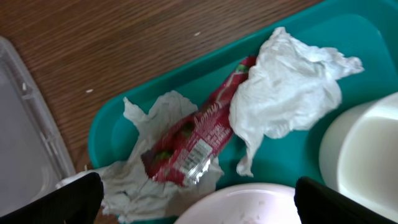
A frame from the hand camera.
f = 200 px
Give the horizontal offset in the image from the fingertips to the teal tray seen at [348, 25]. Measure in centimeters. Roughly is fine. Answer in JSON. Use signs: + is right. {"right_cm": 14}
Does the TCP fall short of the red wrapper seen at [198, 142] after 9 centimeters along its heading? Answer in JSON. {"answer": false}
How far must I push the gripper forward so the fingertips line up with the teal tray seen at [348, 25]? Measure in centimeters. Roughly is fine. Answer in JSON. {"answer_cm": 13}
